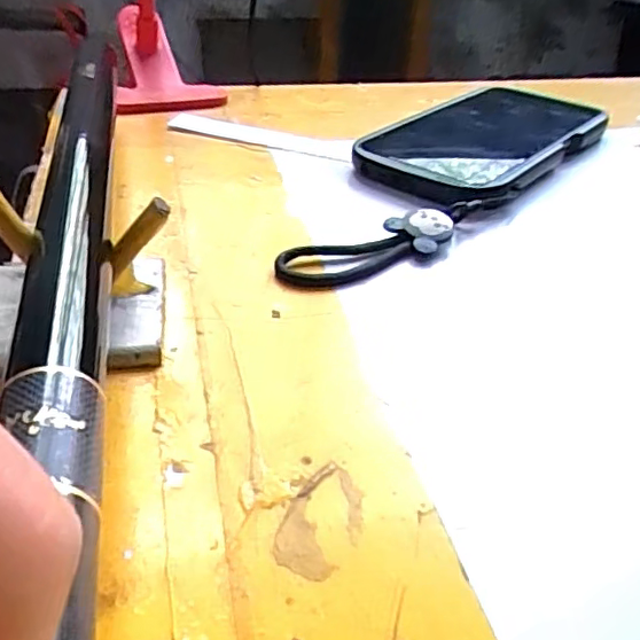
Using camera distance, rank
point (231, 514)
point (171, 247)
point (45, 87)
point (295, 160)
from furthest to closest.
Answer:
point (45, 87) → point (295, 160) → point (171, 247) → point (231, 514)

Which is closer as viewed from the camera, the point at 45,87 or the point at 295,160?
the point at 295,160

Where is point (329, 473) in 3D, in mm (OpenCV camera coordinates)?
(2, 39, 162)

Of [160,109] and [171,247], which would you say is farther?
[160,109]

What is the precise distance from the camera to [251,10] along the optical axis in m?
1.258

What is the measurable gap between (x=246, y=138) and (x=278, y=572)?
0.879 feet

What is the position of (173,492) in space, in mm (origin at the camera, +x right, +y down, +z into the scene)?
(-36, 42, 156)

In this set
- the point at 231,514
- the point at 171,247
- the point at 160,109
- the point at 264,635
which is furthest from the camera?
the point at 160,109

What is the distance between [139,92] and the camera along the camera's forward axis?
0.401 meters

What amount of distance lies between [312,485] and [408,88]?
356 millimetres

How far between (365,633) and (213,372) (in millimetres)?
89

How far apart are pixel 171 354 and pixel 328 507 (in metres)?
0.074

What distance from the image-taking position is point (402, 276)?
0.249 m

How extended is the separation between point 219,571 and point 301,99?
0.341 meters

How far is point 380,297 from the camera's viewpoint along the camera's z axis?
24.3 centimetres

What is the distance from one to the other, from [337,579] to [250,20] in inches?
51.80

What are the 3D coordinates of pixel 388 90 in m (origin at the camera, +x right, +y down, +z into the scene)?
(0.047, -0.159, 0.445)

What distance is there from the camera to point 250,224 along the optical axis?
26.9cm

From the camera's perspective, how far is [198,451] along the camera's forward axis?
0.548ft

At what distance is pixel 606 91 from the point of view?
484 mm

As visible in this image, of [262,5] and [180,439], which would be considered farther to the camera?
[262,5]

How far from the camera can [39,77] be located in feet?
3.885

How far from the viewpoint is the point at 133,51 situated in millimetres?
419
